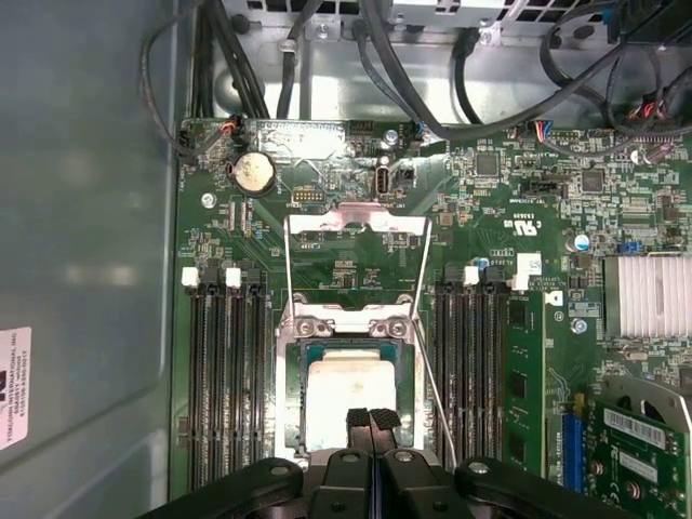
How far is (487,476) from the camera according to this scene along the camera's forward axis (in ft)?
0.33

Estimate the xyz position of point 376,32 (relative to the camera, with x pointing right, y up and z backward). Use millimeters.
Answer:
(13, 89, -164)

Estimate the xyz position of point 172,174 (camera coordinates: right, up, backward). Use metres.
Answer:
(-0.087, 0.046, -0.217)

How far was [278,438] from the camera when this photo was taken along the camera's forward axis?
21.5 centimetres

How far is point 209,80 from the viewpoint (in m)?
0.24

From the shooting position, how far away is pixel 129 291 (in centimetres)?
17.5

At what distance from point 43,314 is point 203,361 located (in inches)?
3.97

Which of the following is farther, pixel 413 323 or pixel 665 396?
pixel 413 323

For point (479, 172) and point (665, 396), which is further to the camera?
point (479, 172)

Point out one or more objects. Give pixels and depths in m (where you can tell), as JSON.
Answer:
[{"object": "thin wire locking lever", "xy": [435, 395]}, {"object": "cpu cover", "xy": [357, 224], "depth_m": 0.222}]

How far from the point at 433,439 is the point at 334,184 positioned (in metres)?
0.14

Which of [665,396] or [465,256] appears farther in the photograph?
[465,256]

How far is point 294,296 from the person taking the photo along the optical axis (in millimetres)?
220

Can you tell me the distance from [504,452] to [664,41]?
0.669 ft

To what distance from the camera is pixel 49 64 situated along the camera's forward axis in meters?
0.12

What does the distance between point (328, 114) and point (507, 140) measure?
0.326ft

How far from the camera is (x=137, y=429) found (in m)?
0.18

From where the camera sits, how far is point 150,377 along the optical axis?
196mm
